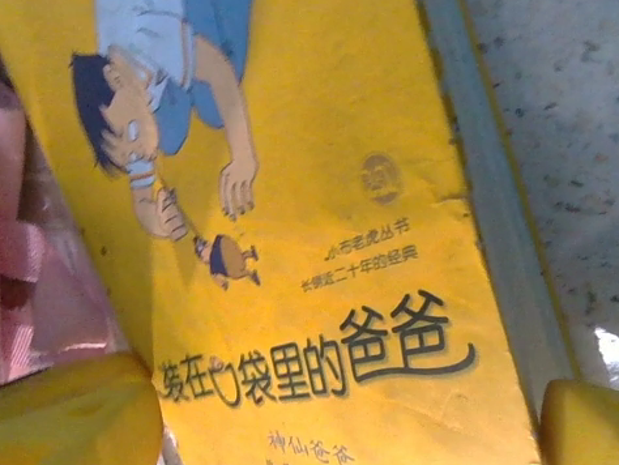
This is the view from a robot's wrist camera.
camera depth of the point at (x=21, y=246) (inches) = 8
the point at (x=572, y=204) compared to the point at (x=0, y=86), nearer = point at (x=572, y=204)
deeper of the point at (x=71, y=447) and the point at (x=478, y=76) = point at (x=478, y=76)
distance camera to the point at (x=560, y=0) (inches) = 3
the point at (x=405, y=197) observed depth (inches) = 4
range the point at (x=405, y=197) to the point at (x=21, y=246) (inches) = 6
